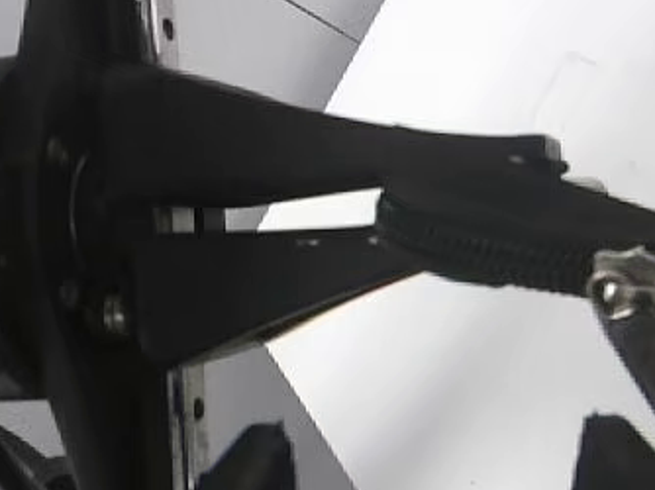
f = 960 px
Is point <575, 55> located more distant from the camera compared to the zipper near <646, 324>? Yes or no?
Yes.
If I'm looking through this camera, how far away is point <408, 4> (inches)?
25.9
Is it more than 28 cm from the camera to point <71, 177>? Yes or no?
No.
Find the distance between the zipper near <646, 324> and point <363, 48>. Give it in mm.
588
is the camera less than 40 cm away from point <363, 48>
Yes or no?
No.
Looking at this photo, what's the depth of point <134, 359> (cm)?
19.7
